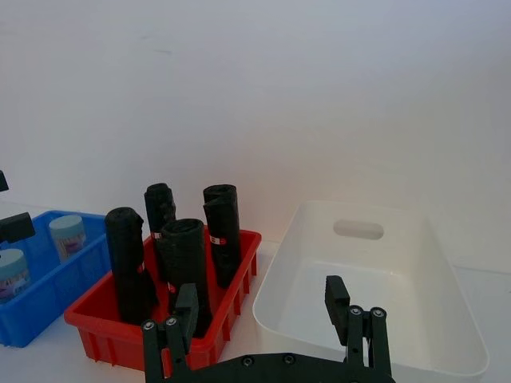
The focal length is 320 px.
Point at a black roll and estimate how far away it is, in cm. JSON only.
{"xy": [220, 199], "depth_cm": 42.5}
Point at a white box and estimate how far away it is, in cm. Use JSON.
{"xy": [384, 250], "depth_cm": 50.1}
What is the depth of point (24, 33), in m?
0.604
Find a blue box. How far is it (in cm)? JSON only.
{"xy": [57, 283], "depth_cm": 42.5}
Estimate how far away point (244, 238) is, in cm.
51.5
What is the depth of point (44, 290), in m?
0.405
